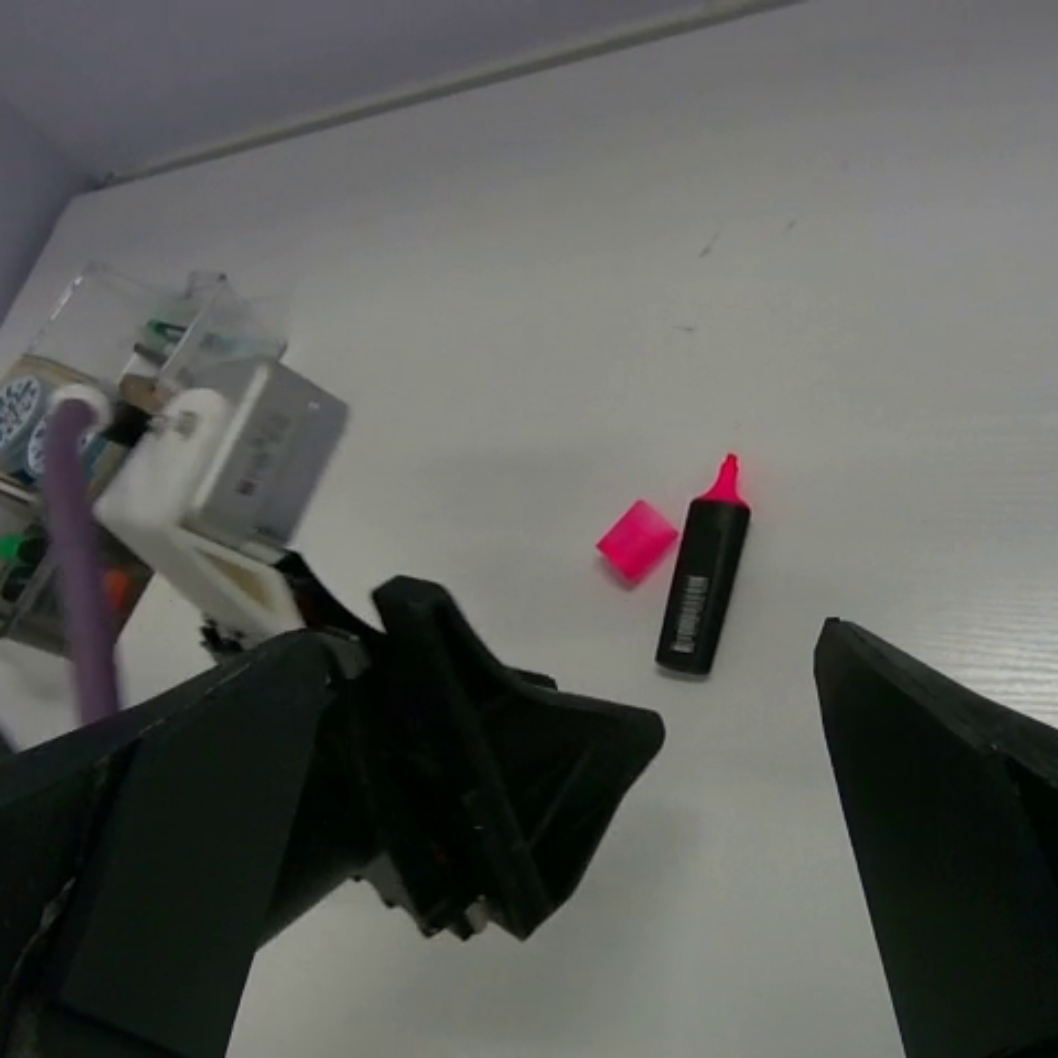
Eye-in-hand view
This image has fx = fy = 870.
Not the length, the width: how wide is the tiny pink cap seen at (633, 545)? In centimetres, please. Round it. approximately 3 cm
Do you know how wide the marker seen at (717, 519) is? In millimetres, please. approximately 24 mm
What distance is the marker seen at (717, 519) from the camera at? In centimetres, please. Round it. approximately 37 cm
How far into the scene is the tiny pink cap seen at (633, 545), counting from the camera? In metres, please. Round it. approximately 0.38 m
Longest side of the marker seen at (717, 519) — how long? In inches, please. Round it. approximately 4 in
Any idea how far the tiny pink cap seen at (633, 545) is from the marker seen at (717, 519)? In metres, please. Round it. approximately 0.04 m
